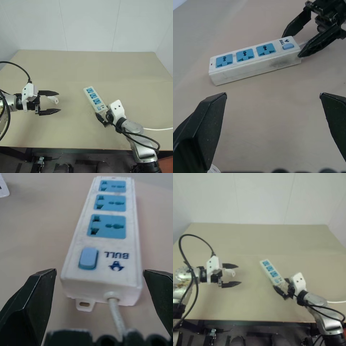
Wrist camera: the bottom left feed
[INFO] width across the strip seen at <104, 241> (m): 0.065
